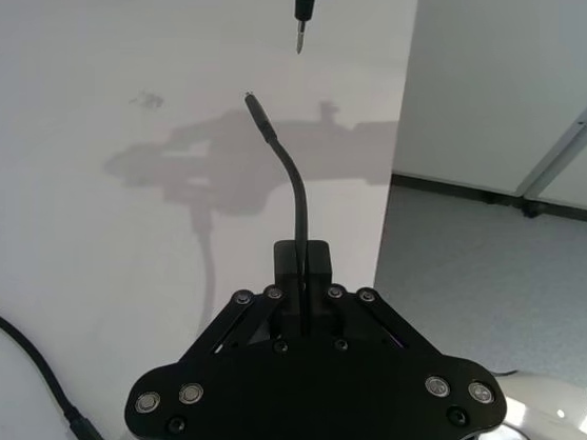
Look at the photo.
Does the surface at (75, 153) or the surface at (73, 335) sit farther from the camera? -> surface at (75, 153)
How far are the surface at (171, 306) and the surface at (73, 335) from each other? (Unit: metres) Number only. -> 0.057
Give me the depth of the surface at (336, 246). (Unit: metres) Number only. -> 0.297
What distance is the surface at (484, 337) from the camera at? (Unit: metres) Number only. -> 1.080
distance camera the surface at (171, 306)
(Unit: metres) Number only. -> 0.258
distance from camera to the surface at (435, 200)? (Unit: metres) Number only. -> 1.329
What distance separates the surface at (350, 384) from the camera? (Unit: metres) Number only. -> 0.105
